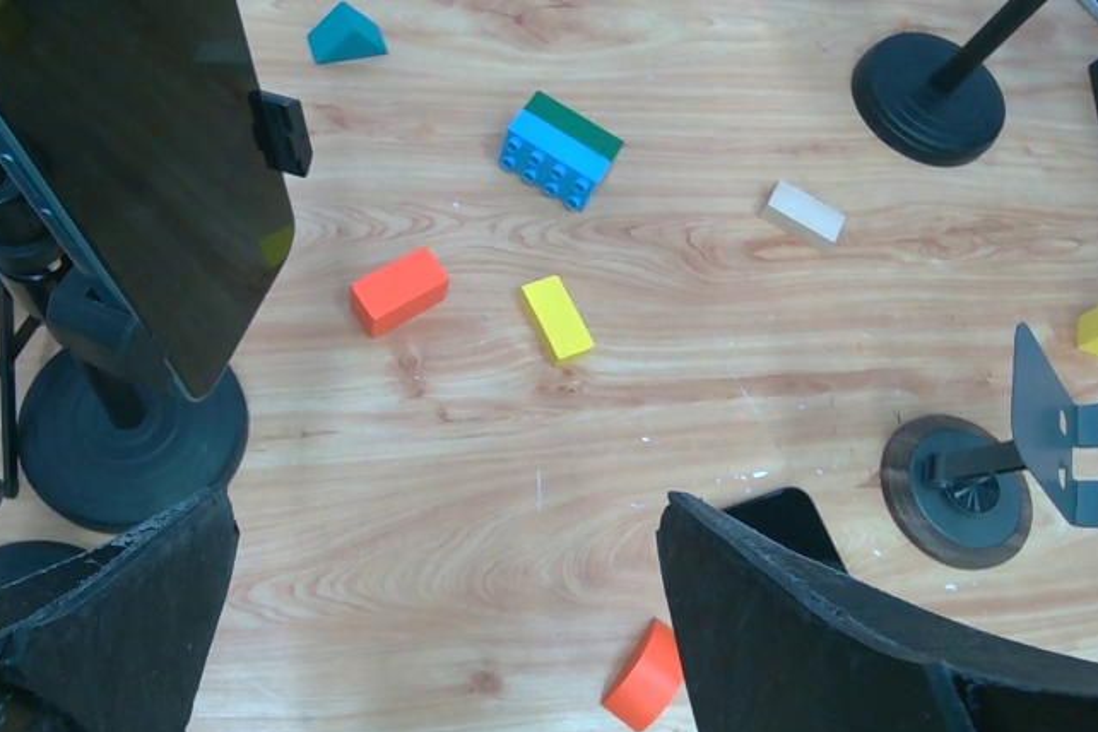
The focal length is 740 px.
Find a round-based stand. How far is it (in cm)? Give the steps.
Location: (965, 517)
Endpoints: (903, 425), (1005, 560)
Span in pixels = √((1005 − 903)² + (560 − 425)²) = 169 px
True span ≈ 9.4 cm
Distance from the camera = focal length × true span ÷ span in pixels = 740 × 9.4 ÷ 169 = 41.2 cm
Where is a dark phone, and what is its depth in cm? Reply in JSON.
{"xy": [779, 513], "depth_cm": 41.0}
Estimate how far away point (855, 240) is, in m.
0.49
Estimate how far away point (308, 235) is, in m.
0.44
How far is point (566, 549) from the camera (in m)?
0.40
